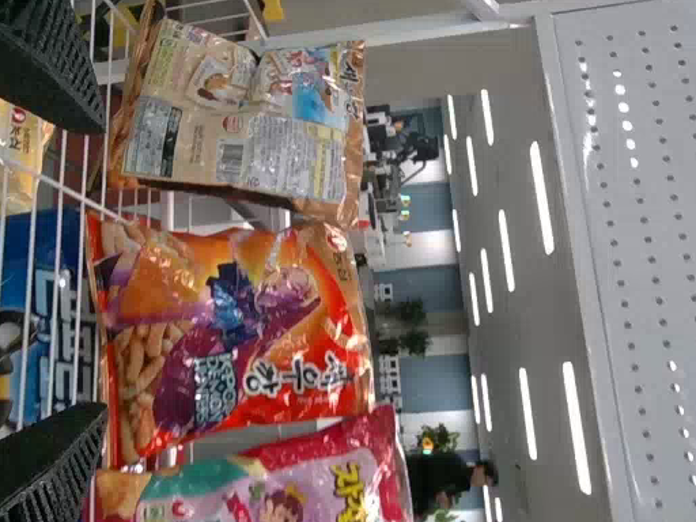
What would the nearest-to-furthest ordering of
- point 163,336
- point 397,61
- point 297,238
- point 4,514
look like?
1. point 4,514
2. point 163,336
3. point 297,238
4. point 397,61

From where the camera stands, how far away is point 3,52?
0.378 feet

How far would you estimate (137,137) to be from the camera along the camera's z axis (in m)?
0.386

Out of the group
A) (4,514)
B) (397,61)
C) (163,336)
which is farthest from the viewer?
(397,61)

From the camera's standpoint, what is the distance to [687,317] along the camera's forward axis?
0.396 meters

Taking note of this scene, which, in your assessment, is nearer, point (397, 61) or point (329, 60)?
point (329, 60)

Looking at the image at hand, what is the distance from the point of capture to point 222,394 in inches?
14.70

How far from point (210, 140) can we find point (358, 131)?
12.8 centimetres

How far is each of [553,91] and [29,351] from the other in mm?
469

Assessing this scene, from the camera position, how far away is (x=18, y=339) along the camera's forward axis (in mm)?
390

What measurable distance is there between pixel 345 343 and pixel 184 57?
0.258 metres

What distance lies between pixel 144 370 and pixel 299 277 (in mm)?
134

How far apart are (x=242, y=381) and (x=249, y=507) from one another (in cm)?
8.6

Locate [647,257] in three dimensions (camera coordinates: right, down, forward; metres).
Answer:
(0.225, -0.002, 0.412)

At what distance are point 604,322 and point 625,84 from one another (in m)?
0.199

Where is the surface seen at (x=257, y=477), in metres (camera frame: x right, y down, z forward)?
(-0.064, 0.154, 0.374)

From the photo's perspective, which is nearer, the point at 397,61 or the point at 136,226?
the point at 136,226

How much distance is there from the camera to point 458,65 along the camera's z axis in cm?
208.5

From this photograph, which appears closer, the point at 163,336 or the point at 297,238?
the point at 163,336

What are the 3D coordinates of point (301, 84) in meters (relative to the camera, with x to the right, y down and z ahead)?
(-0.038, -0.143, 0.434)

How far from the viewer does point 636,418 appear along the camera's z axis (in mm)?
383

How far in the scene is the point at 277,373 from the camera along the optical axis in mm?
400

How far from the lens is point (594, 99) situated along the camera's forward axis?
0.450m
